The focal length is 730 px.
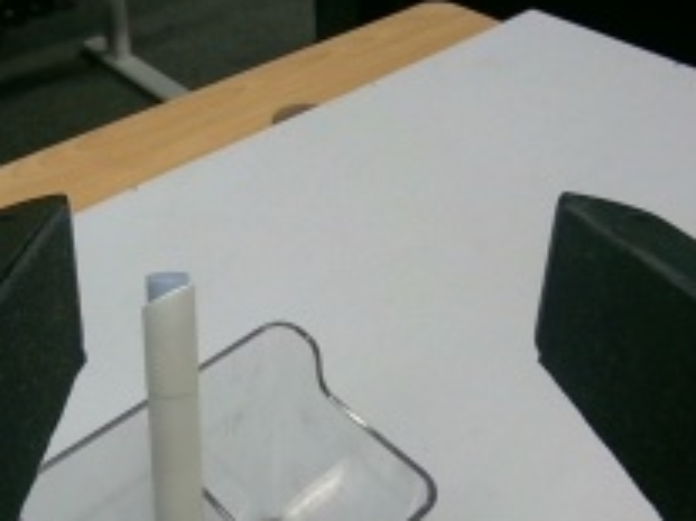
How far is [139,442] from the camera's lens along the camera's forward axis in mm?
180

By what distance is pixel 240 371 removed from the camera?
0.648ft

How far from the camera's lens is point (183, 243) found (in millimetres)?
379

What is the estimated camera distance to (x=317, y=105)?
20.71 inches

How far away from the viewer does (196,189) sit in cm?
41.4

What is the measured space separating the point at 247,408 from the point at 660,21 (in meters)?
0.884

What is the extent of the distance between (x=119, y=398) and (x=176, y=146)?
8.64 inches

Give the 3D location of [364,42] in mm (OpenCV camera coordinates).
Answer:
(12, -181, 614)

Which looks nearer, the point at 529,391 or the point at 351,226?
the point at 529,391

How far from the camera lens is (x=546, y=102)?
1.707 ft

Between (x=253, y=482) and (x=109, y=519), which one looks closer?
(x=109, y=519)

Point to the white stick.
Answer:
(169, 462)

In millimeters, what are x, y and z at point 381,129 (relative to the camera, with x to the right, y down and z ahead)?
(20, -84, 480)

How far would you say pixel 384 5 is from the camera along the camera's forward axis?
55.11 inches

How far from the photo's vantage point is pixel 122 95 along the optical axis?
178.1 centimetres

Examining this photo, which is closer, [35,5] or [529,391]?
[529,391]

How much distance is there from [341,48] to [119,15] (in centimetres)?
137.1

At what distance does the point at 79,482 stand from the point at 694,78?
52.8 cm
